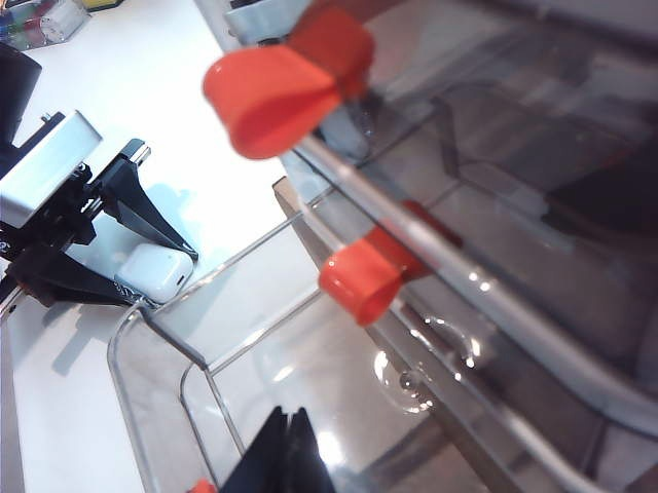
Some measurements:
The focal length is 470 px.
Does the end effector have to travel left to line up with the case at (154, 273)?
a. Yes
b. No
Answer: a. Yes
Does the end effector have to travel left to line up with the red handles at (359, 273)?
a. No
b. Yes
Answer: a. No
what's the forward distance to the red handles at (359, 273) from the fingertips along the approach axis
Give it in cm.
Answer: 1.8 cm
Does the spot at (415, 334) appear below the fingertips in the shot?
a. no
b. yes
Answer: a. no
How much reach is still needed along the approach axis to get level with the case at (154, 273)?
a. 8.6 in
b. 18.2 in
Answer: a. 8.6 in
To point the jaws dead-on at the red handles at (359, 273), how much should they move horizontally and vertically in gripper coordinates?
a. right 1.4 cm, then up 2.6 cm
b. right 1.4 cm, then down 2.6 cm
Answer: a. right 1.4 cm, then up 2.6 cm
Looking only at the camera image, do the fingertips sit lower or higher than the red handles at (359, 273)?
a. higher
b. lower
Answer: b. lower
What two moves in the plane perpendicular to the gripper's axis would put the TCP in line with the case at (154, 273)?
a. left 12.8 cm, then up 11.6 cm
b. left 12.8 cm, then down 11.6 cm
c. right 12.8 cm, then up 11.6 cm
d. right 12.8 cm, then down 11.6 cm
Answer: b. left 12.8 cm, then down 11.6 cm
